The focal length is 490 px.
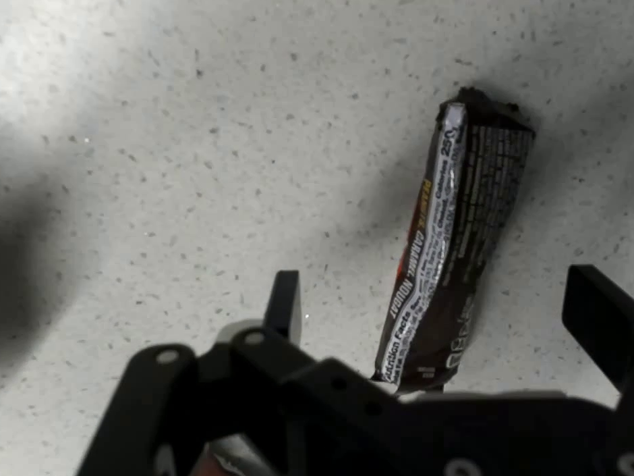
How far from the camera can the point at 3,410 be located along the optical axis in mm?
227

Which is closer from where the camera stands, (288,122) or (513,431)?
(513,431)

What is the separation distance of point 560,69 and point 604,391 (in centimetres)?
16.4

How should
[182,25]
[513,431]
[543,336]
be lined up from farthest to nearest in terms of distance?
[543,336] > [182,25] > [513,431]

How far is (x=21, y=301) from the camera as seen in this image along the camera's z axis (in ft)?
0.673

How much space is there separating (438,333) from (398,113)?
0.086m

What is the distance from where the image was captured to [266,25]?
0.549 feet

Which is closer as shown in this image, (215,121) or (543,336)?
(215,121)

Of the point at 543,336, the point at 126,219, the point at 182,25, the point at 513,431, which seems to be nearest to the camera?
the point at 513,431

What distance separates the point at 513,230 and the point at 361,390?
0.142 m

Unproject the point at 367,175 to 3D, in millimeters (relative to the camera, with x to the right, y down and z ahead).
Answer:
(20, -24, 191)

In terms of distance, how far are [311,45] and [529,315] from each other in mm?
151

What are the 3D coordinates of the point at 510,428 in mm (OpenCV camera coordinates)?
(34, 33, 84)

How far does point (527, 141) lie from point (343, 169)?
0.221 feet

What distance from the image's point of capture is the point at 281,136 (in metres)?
0.183

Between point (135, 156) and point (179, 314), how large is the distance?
69mm

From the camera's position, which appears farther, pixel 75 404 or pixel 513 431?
pixel 75 404

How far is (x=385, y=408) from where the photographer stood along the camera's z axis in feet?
0.270

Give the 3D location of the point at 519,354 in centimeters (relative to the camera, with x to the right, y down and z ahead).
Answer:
(9.6, 5.5, 23.0)

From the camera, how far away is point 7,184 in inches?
7.30

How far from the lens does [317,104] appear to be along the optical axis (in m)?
0.179

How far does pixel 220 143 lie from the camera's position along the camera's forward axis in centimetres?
18.3

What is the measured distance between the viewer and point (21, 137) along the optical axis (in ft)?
0.587
